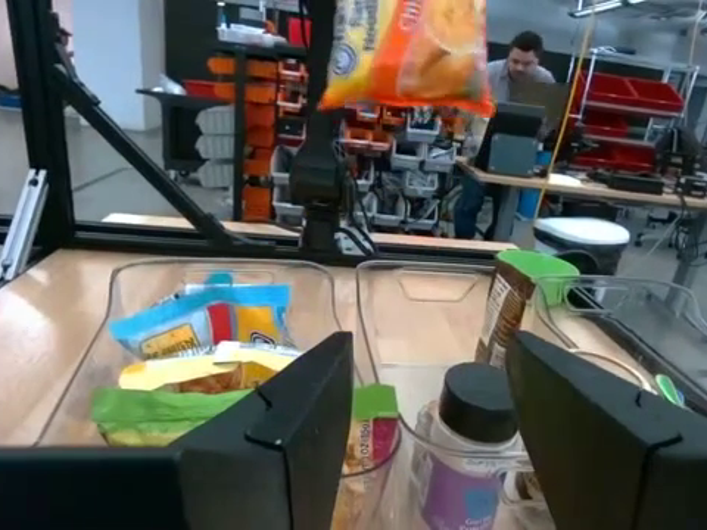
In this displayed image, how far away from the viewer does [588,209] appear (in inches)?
119.44

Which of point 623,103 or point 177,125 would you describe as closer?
point 177,125

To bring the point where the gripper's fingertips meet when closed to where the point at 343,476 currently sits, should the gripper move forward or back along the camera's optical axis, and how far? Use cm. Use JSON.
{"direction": "forward", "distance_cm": 9.4}

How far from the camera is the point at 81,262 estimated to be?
642 mm

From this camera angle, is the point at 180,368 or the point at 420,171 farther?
the point at 420,171

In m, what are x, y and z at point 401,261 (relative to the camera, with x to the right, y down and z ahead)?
(0.075, -0.006, 0.733)

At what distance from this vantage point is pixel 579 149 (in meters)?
2.76

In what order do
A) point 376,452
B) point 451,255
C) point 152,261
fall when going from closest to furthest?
point 376,452 < point 152,261 < point 451,255

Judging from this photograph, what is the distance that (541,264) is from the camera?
2.314 ft

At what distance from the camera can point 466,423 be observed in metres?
0.24

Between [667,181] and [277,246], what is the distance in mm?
2522

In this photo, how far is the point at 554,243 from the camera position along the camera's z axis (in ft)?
6.86

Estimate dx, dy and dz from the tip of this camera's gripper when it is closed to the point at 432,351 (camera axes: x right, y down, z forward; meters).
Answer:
(0.069, 0.074, 0.405)

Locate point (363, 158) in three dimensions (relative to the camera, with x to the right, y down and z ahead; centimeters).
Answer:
(5.0, -51.5, 230.7)

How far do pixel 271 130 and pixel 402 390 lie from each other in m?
2.33

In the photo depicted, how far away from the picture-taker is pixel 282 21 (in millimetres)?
2641

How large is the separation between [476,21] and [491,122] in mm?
2046

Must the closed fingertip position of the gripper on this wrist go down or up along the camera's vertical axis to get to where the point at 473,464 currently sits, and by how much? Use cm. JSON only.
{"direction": "down", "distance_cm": 8.7}

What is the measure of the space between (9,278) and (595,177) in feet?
8.42

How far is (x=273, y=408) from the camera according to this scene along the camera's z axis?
6.8cm

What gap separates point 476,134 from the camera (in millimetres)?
2360

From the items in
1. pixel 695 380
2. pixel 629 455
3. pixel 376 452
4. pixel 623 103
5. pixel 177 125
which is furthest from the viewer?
pixel 623 103

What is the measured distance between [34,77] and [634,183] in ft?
8.31

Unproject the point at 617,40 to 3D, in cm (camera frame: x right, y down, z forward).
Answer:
(267.0, -226.9, 462.4)

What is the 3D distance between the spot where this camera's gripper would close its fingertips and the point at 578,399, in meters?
0.04

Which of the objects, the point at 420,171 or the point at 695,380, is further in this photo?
the point at 420,171

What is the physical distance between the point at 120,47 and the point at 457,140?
401.7 cm
